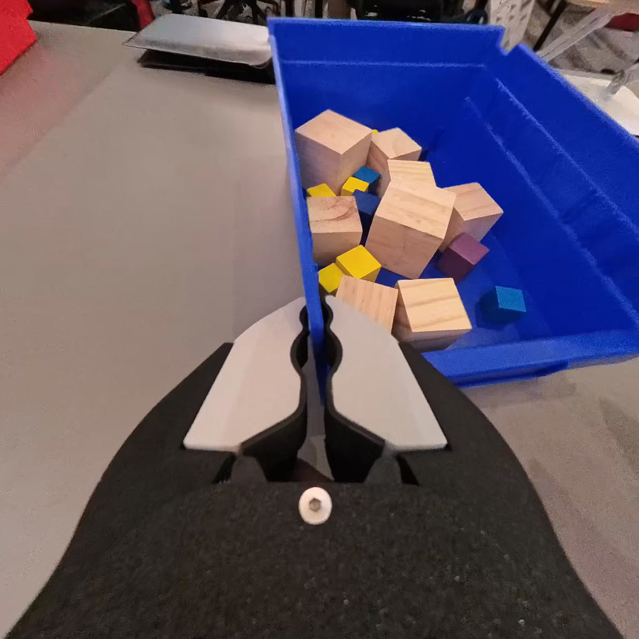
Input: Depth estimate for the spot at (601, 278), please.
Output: It's roughly 0.177 meters from the lens.
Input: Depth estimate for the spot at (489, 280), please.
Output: It's roughly 0.232 meters from the lens.
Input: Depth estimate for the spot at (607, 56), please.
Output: It's roughly 2.329 meters from the lens.
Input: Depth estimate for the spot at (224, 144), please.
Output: It's roughly 0.303 meters from the lens.
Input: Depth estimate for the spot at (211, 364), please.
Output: It's roughly 0.086 meters from the lens.
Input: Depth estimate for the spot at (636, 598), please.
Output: It's roughly 0.141 meters from the lens.
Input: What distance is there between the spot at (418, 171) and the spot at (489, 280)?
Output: Around 0.113 meters.
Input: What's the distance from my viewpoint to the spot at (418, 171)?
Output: Maybe 0.231 meters.
